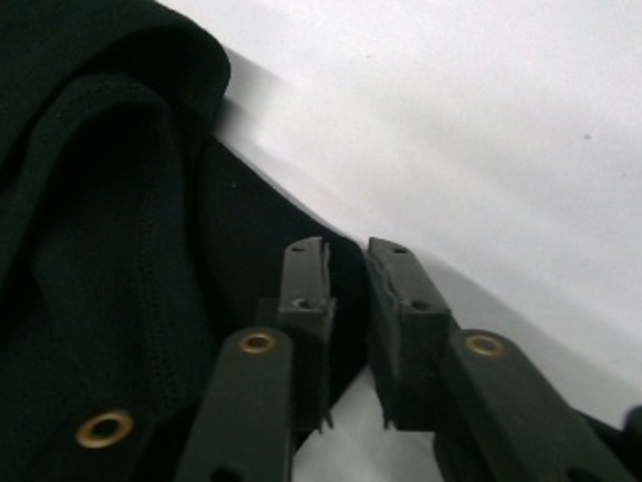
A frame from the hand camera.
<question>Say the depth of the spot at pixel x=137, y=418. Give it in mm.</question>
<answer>55</answer>
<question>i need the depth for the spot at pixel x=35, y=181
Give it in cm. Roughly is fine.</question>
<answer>12</answer>
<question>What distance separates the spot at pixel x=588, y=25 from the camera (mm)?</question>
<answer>131</answer>
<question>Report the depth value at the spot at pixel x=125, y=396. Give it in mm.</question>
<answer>85</answer>
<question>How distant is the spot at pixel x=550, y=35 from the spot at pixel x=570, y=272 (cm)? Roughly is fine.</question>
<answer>7</answer>
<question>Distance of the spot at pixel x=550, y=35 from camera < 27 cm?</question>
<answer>Yep</answer>
